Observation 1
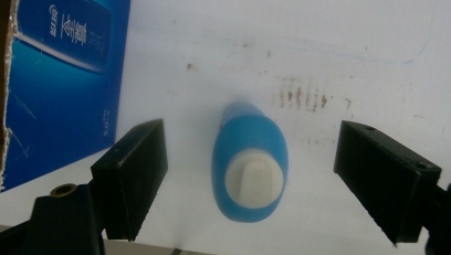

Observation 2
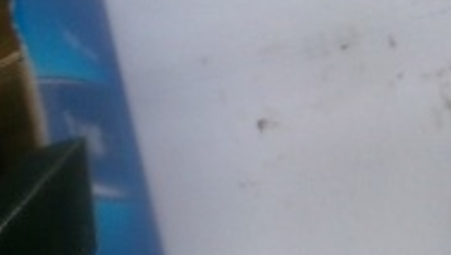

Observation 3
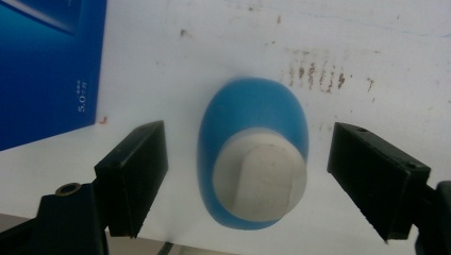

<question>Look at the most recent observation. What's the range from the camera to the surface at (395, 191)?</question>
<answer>Around 2.8 inches.</answer>
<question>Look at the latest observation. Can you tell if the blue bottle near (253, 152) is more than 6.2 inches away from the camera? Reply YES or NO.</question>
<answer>NO.</answer>
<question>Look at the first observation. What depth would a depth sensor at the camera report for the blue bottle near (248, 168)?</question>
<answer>Around 4.9 inches.</answer>
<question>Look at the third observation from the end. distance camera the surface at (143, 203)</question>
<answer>Around 3.3 inches.</answer>
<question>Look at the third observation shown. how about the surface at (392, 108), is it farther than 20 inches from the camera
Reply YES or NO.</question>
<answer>NO.</answer>
